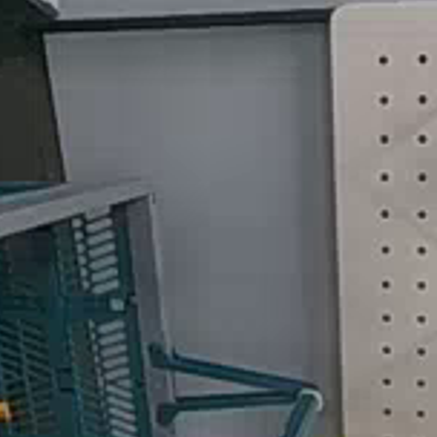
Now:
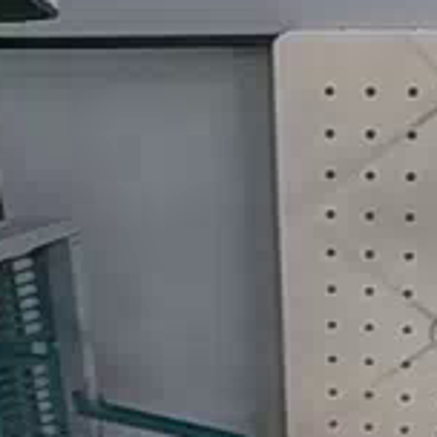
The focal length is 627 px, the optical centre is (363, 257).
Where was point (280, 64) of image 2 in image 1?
[336, 36]
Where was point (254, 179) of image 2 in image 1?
[308, 149]
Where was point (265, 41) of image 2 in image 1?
[323, 16]
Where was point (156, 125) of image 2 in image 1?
[215, 100]
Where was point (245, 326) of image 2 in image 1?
[299, 292]
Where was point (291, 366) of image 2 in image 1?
[347, 326]
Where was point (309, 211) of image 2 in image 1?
[364, 175]
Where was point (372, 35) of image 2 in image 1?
[424, 6]
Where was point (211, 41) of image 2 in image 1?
[269, 18]
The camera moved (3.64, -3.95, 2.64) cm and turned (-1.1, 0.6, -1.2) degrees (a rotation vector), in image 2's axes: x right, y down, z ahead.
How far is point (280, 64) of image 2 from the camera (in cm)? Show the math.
Same point in image 1: (336, 36)
Lens distortion: small
Without the rotation = (336, 36) rotated by (1.1, -0.6, 1.2) degrees = (334, 22)
Parallax in x = 334 - 280 = 54 px
Pixels from centre = 334 - 363 = -29 px
Depth = (focal length * move right - pixels from centre * move ahead) / parallax = (627 * 3.64 - (-29) * 2.64) / 54 = (2282.28 - (-76.56)) / 54 = 2358.84 / 54 = 43.7 cm
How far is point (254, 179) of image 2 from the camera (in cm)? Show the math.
Same point in image 1: (308, 149)
Lens distortion: small
Without the rotation = (308, 149) rotated by (1.1, -0.6, 1.2) degrees = (304, 135)
Parallax in x = 304 - 254 = 50 px
Pixels from centre = 304 - 363 = -59 px
Depth = (focal length * move right - pixels from centre * move ahead) / parallax = (627 * 3.64 - (-59) * 2.64) / 50 = (2282.28 - (-155.76)) / 50 = 2438.04 / 50 = 48.8 cm
